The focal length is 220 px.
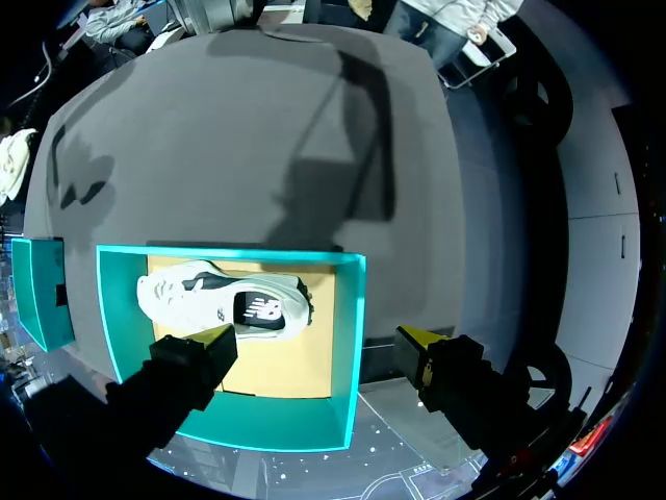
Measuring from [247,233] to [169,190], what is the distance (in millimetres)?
188

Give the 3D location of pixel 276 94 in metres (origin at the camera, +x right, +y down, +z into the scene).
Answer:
(-0.096, -0.309, 0.357)

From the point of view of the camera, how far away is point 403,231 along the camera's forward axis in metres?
0.386

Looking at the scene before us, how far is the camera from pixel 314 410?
0.316m

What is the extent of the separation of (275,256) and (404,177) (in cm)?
29.9

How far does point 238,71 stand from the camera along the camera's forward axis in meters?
0.346

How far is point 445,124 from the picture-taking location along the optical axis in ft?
1.321

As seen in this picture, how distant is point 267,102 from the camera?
0.355m

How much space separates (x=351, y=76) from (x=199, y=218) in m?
0.430

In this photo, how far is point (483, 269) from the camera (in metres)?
1.239

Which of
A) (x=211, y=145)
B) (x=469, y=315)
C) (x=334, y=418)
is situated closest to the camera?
(x=334, y=418)

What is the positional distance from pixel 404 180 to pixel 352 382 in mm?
352

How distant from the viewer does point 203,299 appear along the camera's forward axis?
24.9 cm

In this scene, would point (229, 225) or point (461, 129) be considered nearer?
point (229, 225)

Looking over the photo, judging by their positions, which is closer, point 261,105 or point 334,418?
point 334,418

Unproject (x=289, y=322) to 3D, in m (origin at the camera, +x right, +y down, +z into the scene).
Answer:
(-0.041, 0.089, 0.251)

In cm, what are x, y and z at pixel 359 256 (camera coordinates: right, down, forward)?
(3.8, 0.9, 23.1)

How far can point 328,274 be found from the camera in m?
0.361

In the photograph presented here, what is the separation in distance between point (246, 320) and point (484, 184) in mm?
1701

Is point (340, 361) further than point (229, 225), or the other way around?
point (229, 225)

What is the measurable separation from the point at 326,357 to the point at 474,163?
161.9cm

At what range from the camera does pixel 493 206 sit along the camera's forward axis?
1.260 meters

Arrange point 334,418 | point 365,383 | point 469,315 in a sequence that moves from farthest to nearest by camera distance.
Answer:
point 469,315 > point 365,383 > point 334,418
